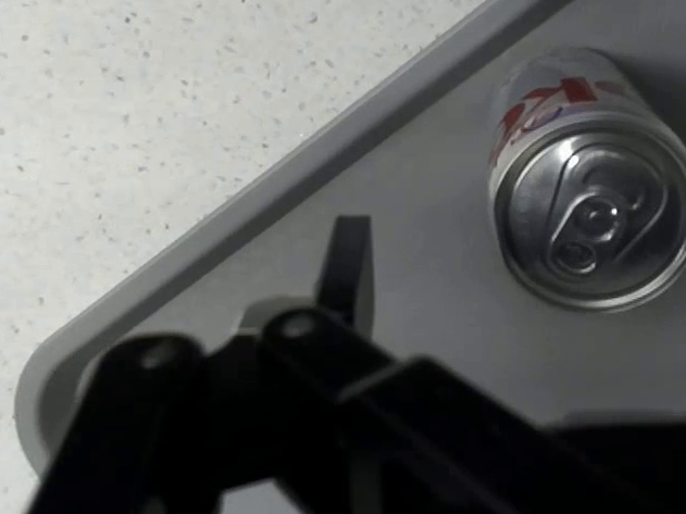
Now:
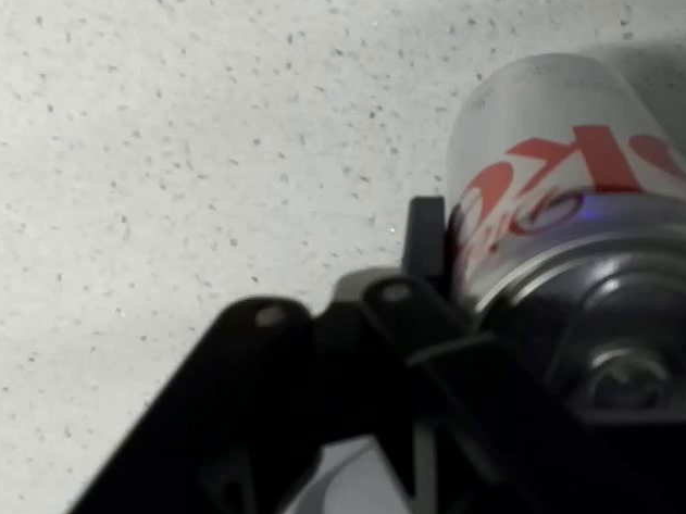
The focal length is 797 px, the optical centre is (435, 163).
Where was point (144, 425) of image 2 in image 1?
on the gripper
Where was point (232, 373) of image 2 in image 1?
on the gripper
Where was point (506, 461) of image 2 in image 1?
on the gripper
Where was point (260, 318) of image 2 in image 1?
on the gripper
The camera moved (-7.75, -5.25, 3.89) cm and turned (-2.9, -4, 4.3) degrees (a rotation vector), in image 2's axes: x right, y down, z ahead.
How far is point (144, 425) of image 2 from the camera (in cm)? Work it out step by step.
In image 1: it moves with the camera, so can't triangulate
Depth by eye ≈ 9.5 cm
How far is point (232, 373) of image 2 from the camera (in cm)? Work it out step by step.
In image 1: it moves with the camera, so can't triangulate
Depth by eye ≈ 10.4 cm
